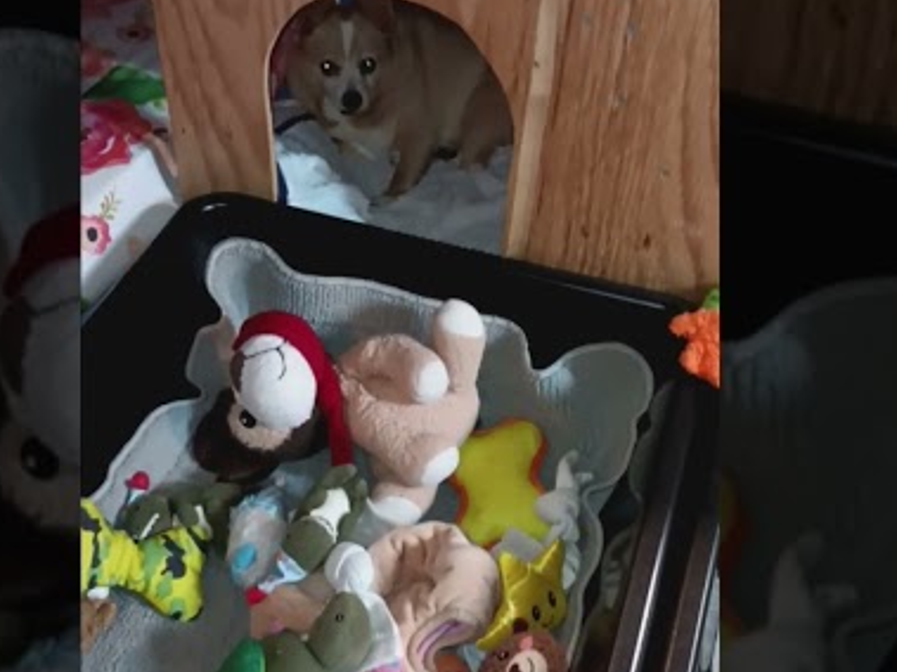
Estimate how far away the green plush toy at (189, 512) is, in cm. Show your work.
Edges: (121, 509), (228, 516)
True size ~ 6.5 cm
Size in pixels = sqrt((228 - 121)**2 + (516 - 509)**2) = 107 px
Focal length ~ 1400 px
Depth = focal length * true size / size in pixels = 1400 * 6.5 / 107 = 85.0 cm
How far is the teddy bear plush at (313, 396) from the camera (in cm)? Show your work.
Edges: (195, 427), (475, 427)
True size ~ 17.4 cm
Size in pixels = 475 - 195 = 280 px
Depth = focal length * true size / size in pixels = 1400 * 17.4 / 280 = 87.0 cm
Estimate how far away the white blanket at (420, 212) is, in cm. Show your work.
Edges: (276, 167), (506, 202)
True size ~ 14.5 cm
Size in pixels = sqrt((506 - 276)**2 + (202 - 167)**2) = 233 px
Depth = focal length * true size / size in pixels = 1400 * 14.5 / 233 = 87.1 cm
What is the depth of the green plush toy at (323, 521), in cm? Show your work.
Edges: (360, 473), (282, 570)
True size ~ 7.6 cm
Size in pixels = sqrt((360 - 282)**2 + (570 - 473)**2) = 124 px
Depth = focal length * true size / size in pixels = 1400 * 7.6 / 124 = 85.8 cm
